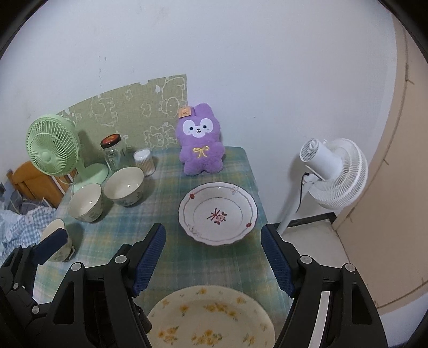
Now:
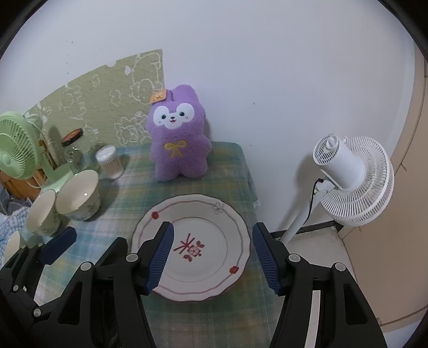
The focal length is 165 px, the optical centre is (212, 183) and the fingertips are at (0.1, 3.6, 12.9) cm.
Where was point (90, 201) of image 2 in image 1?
[139, 188]
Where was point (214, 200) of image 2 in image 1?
[231, 185]
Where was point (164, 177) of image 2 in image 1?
[192, 172]
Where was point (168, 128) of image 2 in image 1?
[195, 136]
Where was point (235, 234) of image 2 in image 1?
[247, 205]
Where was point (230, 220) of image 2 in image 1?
[243, 197]
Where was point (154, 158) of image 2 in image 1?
[184, 159]
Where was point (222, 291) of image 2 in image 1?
[243, 237]
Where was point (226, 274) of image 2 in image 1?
[244, 228]
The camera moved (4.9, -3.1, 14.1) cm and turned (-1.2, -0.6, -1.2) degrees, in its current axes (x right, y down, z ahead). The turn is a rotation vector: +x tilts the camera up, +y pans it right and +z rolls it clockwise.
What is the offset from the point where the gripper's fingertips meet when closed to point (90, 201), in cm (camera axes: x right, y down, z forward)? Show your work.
Match in image 1: (139, 188)
Lens distortion: too large to triangulate
Depth by eye ~ 24.3 cm
Right of the camera ~ -22.6 cm
Down from the camera ~ 3.2 cm
From the fingertips = (right, down, depth) - fingertips = (-22.6, 3.2, 24.3) - (0.1, 3.6, 12.9) = (-22.7, -0.4, 11.4) cm
Between the fingers? no
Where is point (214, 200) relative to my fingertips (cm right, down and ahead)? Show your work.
Match in image 1: (231, 185)
Lens distortion: small
Corrected for the turn = (231, 185) rotated by (1.2, 0.6, 1.2) degrees = (233, 182)
Parallax in x = 233 - 214 = 19 px
Pixels from centre = 233 - 212 = 21 px
Depth = (focal length * move right - pixels from centre * move ahead) / parallax = (165 * 4.9 - 21 * 14.1) / 19 = (808.5 - 296.1) / 19 = 512.4 / 19 = 27.0 cm
Right of the camera ~ 0.2 cm
Down from the camera ~ 2.7 cm
From the fingertips = (right, down, depth) - fingertips = (0.2, 2.7, 27.0) - (0.1, 3.6, 12.9) = (0.1, -0.9, 14.1) cm
Between the fingers? no
